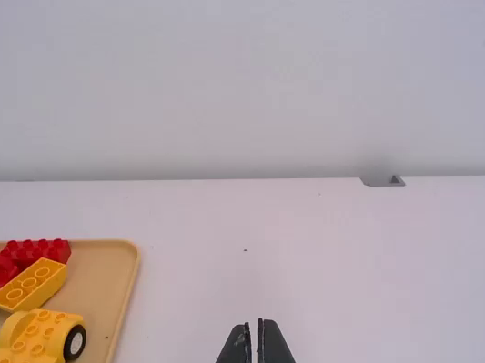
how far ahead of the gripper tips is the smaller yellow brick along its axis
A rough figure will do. approx. 20 cm
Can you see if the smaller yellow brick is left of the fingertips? yes
